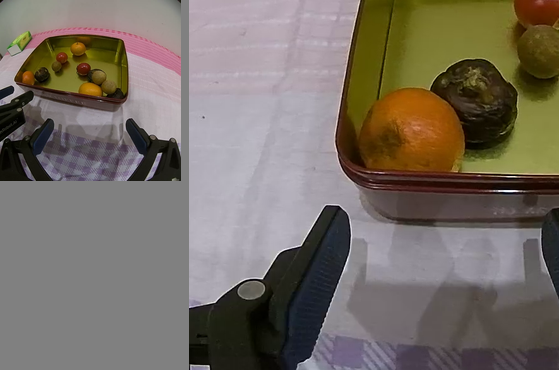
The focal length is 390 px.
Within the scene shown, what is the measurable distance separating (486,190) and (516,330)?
64 millimetres

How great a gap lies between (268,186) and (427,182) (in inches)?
3.70

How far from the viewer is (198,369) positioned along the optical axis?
0.535ft

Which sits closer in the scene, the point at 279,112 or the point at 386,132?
the point at 386,132

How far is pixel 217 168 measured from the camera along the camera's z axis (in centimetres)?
19.8

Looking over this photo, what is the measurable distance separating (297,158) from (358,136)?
0.052 m

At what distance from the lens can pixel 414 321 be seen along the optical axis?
0.496 feet

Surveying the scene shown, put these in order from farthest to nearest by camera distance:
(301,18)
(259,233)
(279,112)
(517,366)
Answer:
(301,18) → (279,112) → (259,233) → (517,366)

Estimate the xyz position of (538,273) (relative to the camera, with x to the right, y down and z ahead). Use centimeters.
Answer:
(6.4, 3.8, 14.5)

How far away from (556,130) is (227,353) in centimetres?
15.8

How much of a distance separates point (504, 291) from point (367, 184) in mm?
71

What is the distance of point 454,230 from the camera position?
159mm

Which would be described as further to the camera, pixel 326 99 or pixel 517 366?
pixel 326 99

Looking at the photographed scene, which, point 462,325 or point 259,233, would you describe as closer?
point 462,325

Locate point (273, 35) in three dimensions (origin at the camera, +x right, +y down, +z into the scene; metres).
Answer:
(-0.064, -0.089, 0.222)

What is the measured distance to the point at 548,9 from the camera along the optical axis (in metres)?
0.160

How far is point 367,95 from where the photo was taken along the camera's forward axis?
16.3 cm

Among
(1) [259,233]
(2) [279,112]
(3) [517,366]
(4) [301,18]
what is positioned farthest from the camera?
(4) [301,18]

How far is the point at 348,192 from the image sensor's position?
0.176 m

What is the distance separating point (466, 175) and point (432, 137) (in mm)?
25

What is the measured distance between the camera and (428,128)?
0.136m

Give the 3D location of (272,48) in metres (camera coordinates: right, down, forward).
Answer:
(-0.064, -0.079, 0.219)

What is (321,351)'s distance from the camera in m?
0.155
